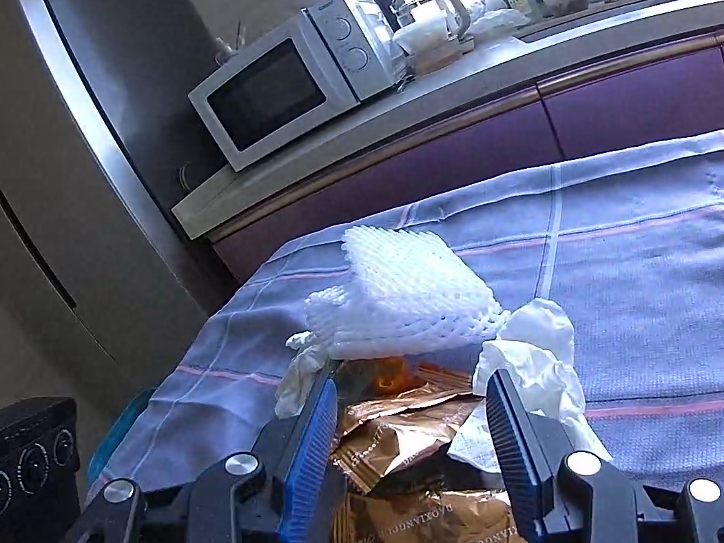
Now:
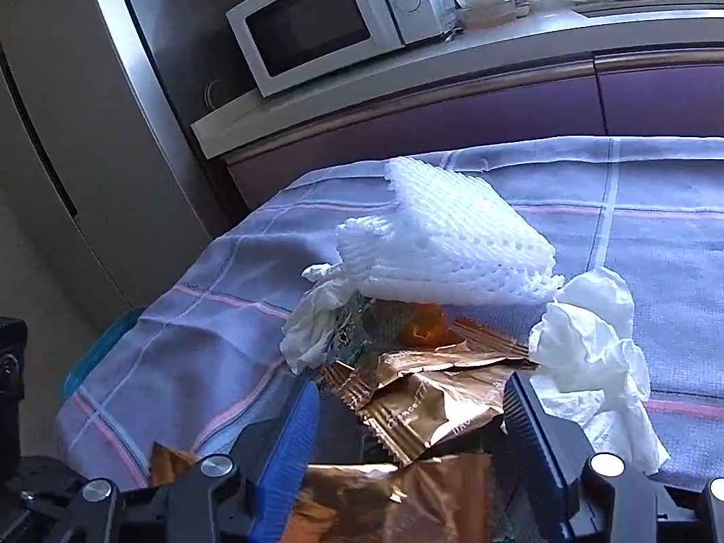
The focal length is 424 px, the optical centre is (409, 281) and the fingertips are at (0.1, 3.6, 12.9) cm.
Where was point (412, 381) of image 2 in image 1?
[371, 426]
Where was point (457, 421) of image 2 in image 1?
[407, 454]
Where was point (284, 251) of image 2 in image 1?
[271, 323]
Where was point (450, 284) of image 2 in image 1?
[404, 337]
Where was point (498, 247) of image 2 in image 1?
[438, 300]
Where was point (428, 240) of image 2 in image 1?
[376, 305]
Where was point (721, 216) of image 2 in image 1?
[660, 221]
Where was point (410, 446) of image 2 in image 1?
[370, 478]
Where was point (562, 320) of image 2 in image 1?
[496, 355]
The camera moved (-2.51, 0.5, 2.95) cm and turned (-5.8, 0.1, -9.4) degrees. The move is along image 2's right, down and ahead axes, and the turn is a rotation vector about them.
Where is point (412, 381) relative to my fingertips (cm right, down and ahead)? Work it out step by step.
In image 1: (371, 426)
Lens distortion: small
Without the rotation = (371, 426) rotated by (5.8, -0.1, 9.4) degrees = (352, 372)
Disparity in x = 352 - 412 = -60 px
Pixels from centre = 352 - 409 = -57 px
Depth = (focal length × move right - pixels from centre × move ahead) / disparity = (424 × (-2.51) - (-57) × 2.95) / (-60) = (-1064.24 - (-168.15)) / (-60) = -896.09 / (-60) = 14.9 cm
Right of the camera = (x - centre x) × depth / focal length = (412 - 409) × 14.9 / 424 = 0.1 cm
Down from the camera = (y - centre y) × depth / focal length = (381 - 281) × 14.9 / 424 = 3.5 cm
From the fingertips = (right, down, depth) - fingertips = (0.1, 3.5, 14.9) - (0.1, 3.6, 12.9) = (0.0, -0.1, 2.0) cm
Between the fingers? no
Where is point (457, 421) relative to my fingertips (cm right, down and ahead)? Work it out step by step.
In image 1: (407, 454)
Lens distortion: small
Without the rotation = (407, 454) rotated by (5.8, -0.1, 9.4) degrees = (383, 403)
Disparity in x = 383 - 457 = -74 px
Pixels from centre = 383 - 409 = -26 px
Depth = (focal length × move right - pixels from centre × move ahead) / disparity = (424 × (-2.51) - (-26) × 2.95) / (-74) = (-1064.24 - (-76.7)) / (-74) = -987.54 / (-74) = 13.3 cm
Right of the camera ≈ 1.6 cm
Down from the camera ≈ 4.6 cm
From the fingertips = (right, down, depth) - fingertips = (1.6, 4.6, 13.3) - (0.1, 3.6, 12.9) = (1.5, 1.0, 0.4) cm
Between the fingers? yes
